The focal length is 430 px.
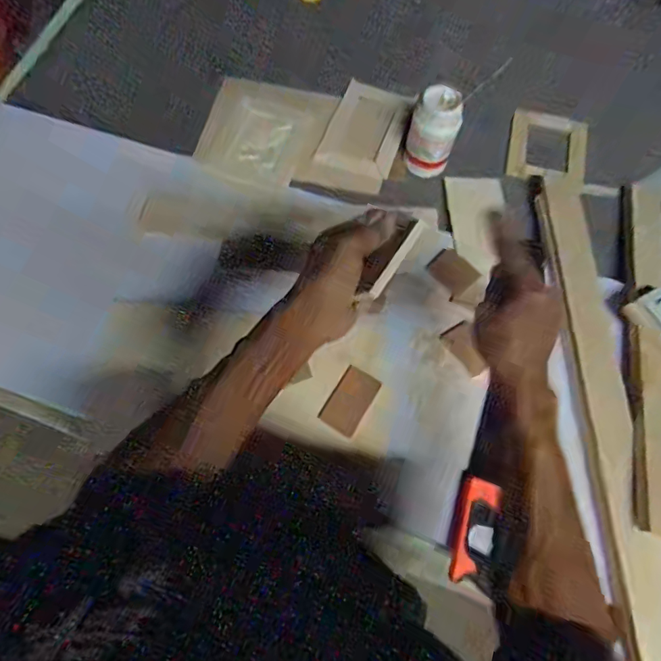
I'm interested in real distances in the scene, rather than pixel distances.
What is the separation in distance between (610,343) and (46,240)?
75.6 centimetres

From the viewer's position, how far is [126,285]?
0.630m

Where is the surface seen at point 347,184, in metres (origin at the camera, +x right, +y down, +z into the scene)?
(0.029, -0.253, 0.743)

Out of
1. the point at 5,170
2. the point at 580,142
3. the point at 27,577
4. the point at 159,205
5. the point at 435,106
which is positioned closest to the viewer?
the point at 27,577

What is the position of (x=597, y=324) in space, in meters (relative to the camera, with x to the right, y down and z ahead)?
(0.388, -0.009, 0.622)

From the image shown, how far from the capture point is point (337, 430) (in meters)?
0.581

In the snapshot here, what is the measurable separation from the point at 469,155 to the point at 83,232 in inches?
25.49

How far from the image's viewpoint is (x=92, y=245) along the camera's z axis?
22.33 inches

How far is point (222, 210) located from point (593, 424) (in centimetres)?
62.2

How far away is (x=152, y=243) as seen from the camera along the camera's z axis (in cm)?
63.3

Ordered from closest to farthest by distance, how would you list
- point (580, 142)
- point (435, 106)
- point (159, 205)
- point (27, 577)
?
point (27, 577), point (159, 205), point (435, 106), point (580, 142)

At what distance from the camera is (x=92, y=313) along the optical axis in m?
0.608

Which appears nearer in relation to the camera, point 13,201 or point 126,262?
point 13,201

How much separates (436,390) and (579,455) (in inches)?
7.97

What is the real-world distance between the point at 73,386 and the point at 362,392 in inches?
16.49

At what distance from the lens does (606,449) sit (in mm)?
557

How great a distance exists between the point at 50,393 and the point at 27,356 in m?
0.070

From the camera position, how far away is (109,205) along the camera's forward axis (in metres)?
0.562

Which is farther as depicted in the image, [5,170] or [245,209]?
[245,209]

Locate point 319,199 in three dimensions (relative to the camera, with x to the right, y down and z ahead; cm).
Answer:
(-1.9, -22.6, 73.6)

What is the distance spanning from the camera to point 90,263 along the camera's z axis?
576 mm

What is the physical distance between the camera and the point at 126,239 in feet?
1.976

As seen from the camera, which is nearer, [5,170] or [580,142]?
[5,170]
